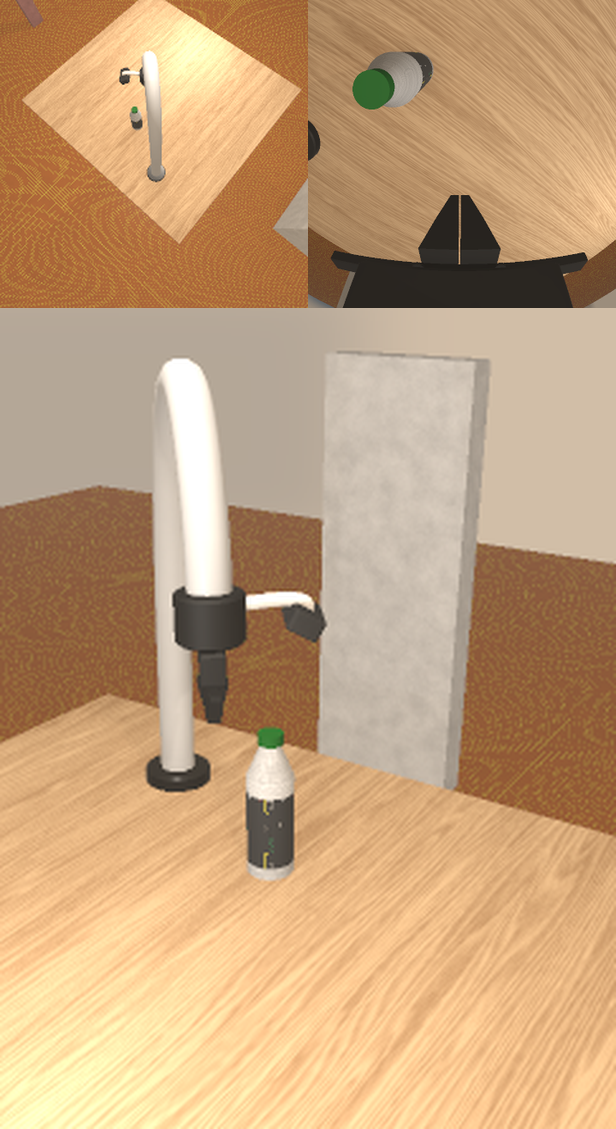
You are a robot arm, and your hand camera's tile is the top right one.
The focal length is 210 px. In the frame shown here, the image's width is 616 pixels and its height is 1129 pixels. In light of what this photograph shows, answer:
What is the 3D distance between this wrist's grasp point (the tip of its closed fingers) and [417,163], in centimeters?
25.2

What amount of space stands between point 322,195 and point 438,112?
0.34 meters

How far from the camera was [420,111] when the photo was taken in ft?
1.06

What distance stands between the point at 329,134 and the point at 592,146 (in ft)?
1.68

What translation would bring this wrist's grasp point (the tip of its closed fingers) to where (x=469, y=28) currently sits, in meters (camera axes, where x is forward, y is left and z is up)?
(0.137, -0.014, 0.213)

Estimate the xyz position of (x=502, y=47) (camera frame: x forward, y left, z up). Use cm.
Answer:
(27.8, -6.2, 15.8)

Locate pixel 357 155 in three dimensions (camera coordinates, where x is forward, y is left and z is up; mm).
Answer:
(355, 195, -2)

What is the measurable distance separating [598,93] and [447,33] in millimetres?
279

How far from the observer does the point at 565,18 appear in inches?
9.92

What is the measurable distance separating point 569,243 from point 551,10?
1.832ft

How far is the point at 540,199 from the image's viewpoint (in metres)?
0.41

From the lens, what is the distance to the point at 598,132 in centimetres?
34.3

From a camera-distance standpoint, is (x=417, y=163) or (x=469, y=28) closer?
(x=469, y=28)

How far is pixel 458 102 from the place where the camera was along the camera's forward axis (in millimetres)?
317

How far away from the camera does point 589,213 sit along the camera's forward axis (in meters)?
0.44

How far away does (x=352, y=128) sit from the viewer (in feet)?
1.08

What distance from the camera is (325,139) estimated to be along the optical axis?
1.109ft

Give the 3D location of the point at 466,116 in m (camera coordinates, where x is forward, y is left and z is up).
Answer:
(0.328, -0.008, 0.059)

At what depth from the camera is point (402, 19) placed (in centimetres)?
25.3

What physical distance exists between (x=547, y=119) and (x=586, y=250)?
1.570 ft

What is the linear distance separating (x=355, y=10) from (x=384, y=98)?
23.6 cm
